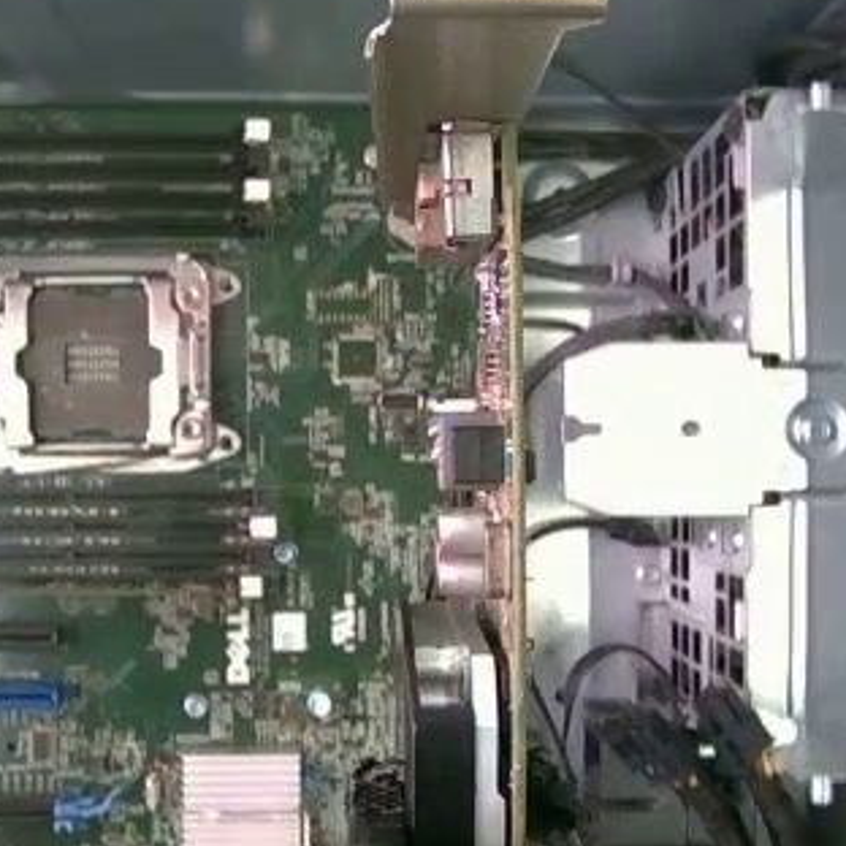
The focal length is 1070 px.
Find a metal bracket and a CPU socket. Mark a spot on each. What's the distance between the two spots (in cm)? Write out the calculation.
Metal bracket: at (484, 4), depth ≈ 11.6 cm
CPU socket: at (85, 345), depth ≈ 37.4 cm
Offset across the image ≈ 12.2 cm
Depth offset = 37.4 - 11.6 = 25.8 cm
Straight-line distance = sqrt(offset across the image^2 + depth offset^2) = sqrt(12.2^2 + 25.8^2) = 28.5 cm
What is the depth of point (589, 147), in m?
0.40
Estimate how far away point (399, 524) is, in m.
0.38
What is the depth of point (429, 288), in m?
0.38
